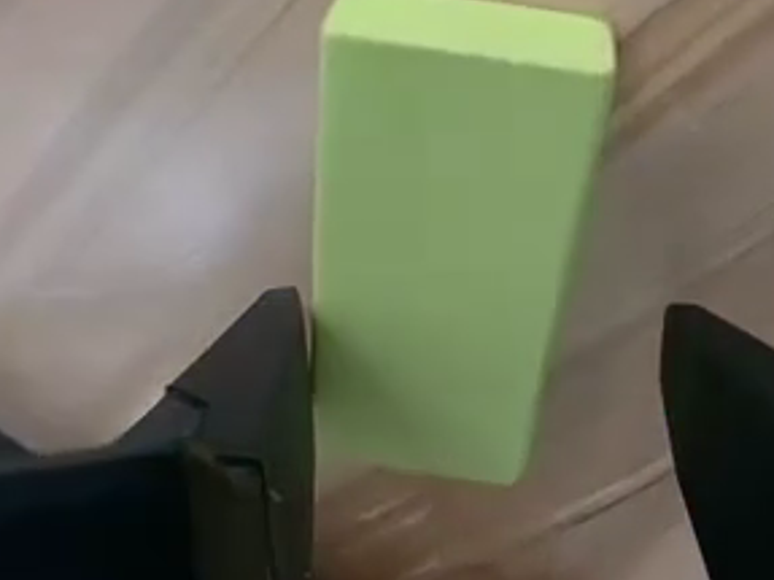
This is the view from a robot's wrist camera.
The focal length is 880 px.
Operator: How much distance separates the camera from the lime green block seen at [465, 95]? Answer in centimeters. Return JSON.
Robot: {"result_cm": 8.6}
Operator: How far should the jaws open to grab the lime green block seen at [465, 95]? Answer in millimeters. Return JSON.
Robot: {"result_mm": 28}
